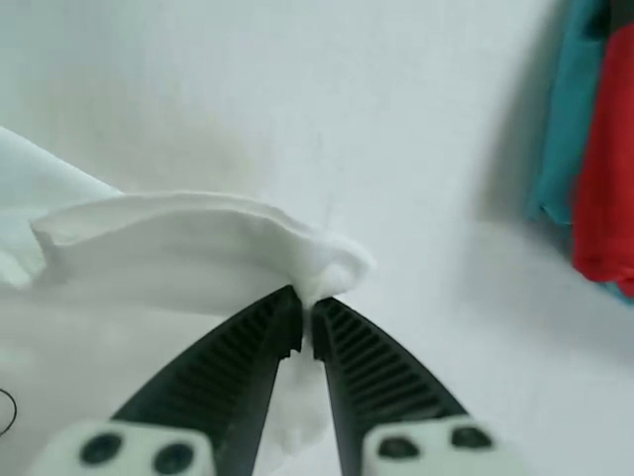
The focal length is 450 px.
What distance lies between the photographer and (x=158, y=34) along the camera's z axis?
0.603 feet

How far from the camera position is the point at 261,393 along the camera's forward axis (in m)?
0.103

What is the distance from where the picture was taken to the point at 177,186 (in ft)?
0.598

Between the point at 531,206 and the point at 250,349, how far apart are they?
0.150 m

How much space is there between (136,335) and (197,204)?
0.189 feet

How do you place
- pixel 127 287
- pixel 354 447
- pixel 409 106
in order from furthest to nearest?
pixel 409 106 → pixel 127 287 → pixel 354 447

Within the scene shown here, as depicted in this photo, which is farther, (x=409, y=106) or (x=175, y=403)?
(x=409, y=106)

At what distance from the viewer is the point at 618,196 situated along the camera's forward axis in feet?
0.496

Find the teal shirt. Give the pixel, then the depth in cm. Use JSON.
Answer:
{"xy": [567, 130], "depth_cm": 17.9}

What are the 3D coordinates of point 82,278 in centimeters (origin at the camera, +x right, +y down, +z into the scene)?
(-8.8, 1.4, 16.3)

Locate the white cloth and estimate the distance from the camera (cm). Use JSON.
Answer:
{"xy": [197, 249], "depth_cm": 16.0}

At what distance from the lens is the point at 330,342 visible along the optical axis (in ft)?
0.363

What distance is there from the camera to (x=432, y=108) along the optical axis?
0.196 metres

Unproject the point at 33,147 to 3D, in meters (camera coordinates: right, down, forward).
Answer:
(-0.115, -0.036, 0.176)

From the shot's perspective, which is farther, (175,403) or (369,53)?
(369,53)

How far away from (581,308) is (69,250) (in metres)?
0.210

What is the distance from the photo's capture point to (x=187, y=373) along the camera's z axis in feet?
0.313

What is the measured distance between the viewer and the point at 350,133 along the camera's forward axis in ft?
0.629

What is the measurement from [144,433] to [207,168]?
12.7 centimetres

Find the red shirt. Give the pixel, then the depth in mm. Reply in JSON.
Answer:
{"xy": [599, 179], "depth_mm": 156}
